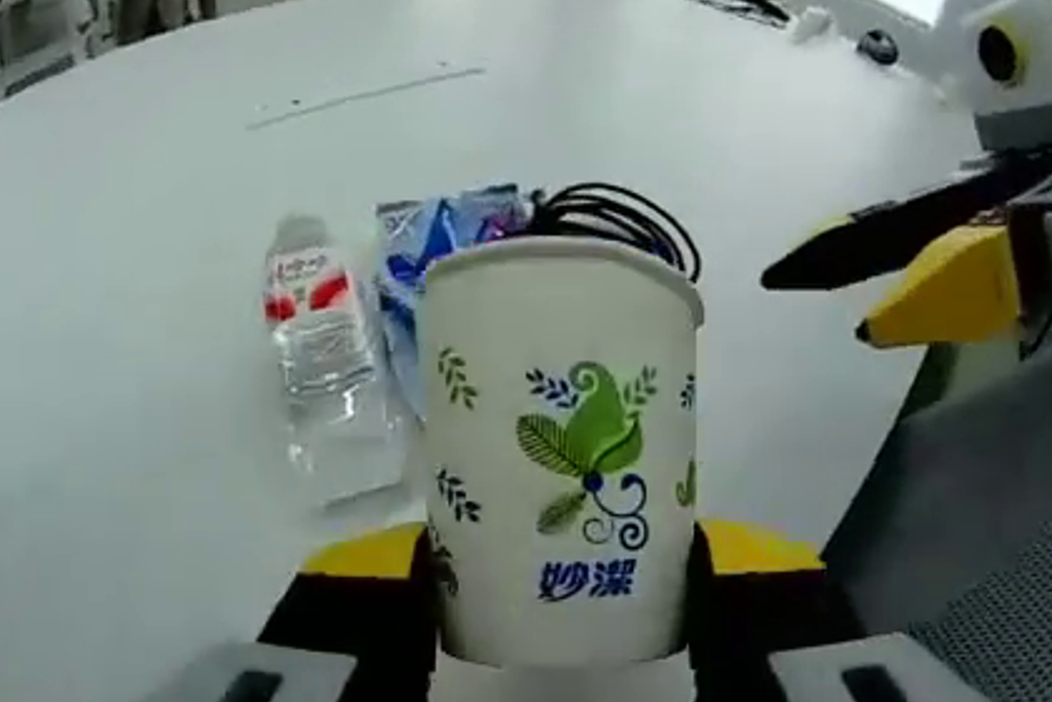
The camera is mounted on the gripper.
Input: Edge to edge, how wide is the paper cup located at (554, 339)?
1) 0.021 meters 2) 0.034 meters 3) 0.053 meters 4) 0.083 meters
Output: 3
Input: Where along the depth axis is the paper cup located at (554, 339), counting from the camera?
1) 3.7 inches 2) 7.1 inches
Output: 1
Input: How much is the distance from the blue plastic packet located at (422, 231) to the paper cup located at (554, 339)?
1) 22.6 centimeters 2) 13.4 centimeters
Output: 1
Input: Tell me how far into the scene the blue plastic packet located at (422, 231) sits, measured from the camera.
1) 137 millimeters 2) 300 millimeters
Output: 2
